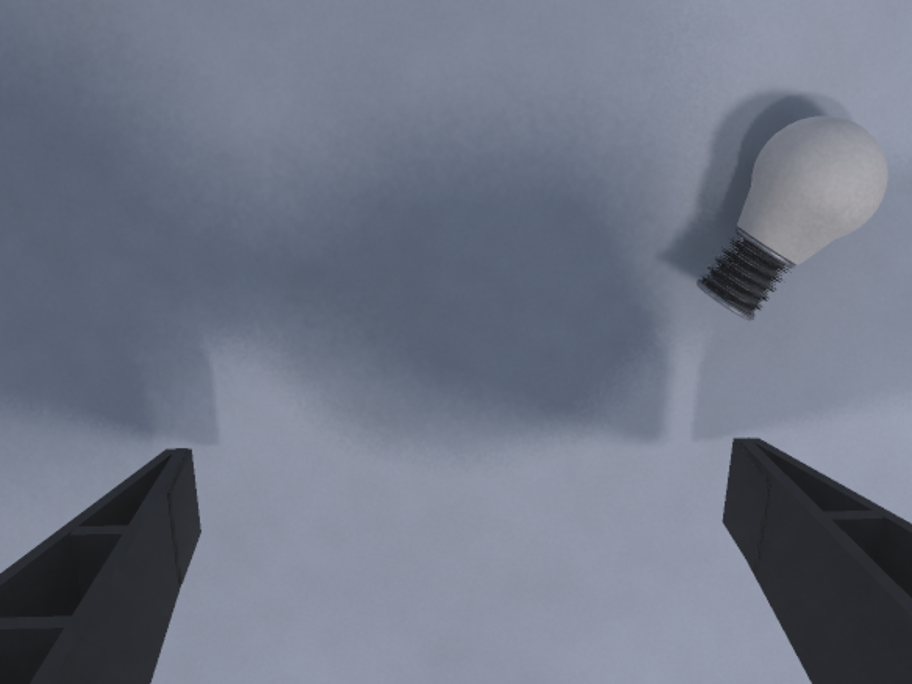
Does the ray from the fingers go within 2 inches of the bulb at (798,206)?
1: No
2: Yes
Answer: 1
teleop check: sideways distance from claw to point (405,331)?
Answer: Left by 0.4 inches
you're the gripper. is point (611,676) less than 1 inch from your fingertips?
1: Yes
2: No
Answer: 2
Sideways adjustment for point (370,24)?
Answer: Left by 0.6 inches
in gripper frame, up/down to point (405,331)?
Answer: Up by 0.8 inches
